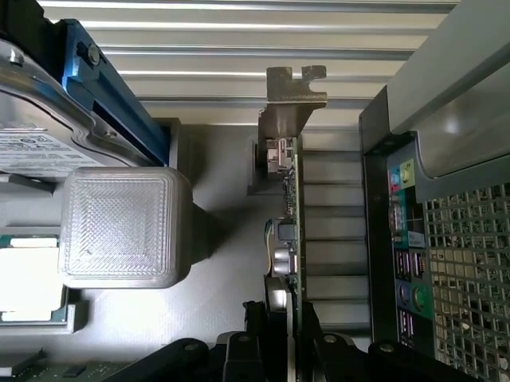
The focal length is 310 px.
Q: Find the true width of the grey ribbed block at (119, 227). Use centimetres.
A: 3.0
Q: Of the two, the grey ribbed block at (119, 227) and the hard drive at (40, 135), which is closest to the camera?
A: grey ribbed block
